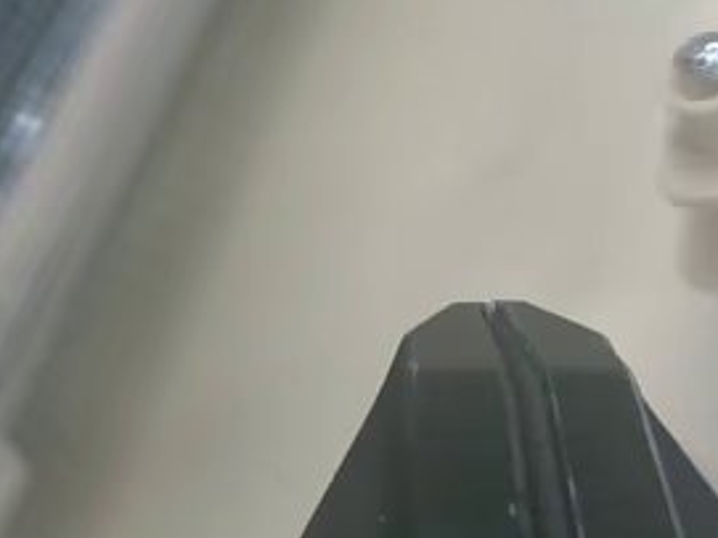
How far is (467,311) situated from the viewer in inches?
3.37

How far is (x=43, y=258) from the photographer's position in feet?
0.676

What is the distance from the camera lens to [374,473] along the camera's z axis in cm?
7.1

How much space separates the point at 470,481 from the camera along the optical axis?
0.218ft

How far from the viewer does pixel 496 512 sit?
65mm

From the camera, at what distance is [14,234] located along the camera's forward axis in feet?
0.655

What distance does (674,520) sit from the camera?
0.065 meters

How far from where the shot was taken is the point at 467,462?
6.8 centimetres
